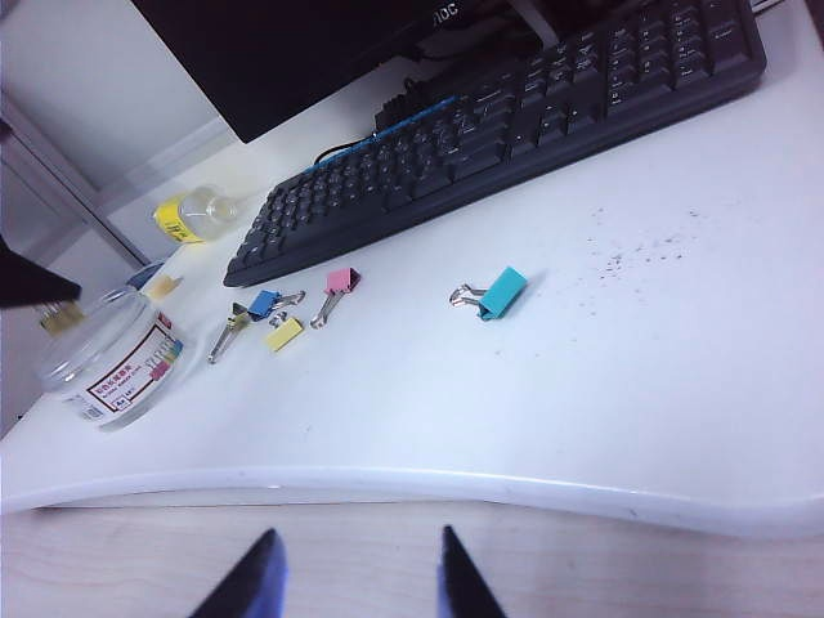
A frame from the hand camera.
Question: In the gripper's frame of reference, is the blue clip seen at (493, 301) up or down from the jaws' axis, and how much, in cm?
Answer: down 6.4 centimetres

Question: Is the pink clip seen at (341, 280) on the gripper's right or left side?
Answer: left

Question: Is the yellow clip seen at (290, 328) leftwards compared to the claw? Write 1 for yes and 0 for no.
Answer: 1

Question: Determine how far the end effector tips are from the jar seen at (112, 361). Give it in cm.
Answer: 39.7 centimetres

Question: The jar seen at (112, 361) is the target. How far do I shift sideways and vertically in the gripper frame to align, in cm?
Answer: left 22.1 centimetres, down 17.6 centimetres

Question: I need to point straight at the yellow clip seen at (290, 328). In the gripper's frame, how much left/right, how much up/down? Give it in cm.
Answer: left 8.6 centimetres, down 14.3 centimetres

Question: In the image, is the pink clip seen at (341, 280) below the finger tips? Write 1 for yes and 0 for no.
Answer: 0

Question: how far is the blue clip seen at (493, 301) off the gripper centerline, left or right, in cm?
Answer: right 4.1 centimetres

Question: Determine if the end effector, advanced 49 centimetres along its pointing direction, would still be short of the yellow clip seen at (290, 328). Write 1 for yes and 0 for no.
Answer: 0

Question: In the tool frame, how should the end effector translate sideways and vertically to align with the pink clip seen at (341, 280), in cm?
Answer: left 5.2 centimetres, down 11.7 centimetres

